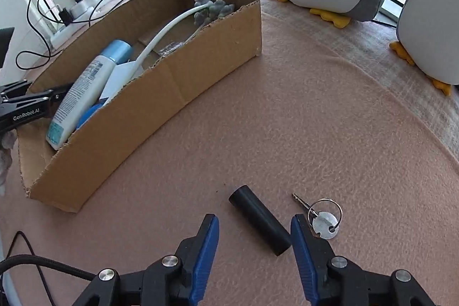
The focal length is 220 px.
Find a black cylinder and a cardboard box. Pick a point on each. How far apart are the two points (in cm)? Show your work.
Black cylinder: at (259, 217), depth ≈ 14.1 cm
Cardboard box: at (90, 154), depth ≈ 13.0 cm
Difference across the image ≈ 13.3 cm
Depth difference = 14.1 - 13.0 = 1.1 cm
Straight-line distance = √(difference across the image² + depth difference²) = √(13.3² + 1.1²) = 13.3 cm
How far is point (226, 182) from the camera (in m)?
0.16
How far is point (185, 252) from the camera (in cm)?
8.3
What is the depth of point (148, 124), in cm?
16.3
